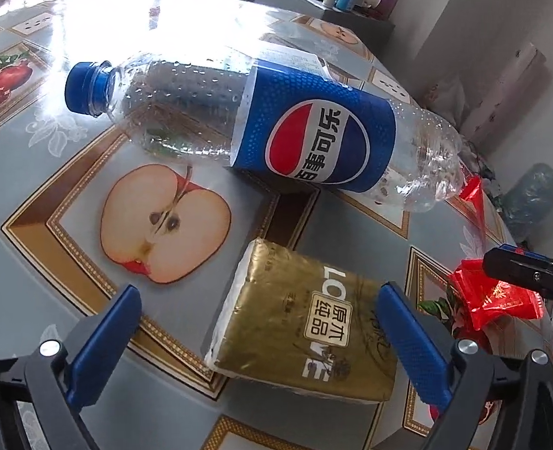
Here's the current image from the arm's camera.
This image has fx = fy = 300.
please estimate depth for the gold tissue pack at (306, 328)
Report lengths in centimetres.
10.3 centimeters

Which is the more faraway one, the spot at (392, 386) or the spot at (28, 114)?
the spot at (28, 114)

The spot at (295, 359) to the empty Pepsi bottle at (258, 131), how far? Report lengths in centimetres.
9.6 centimeters

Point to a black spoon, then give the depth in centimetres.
no black spoon in this image

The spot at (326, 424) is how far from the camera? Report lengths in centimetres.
11.1 centimeters

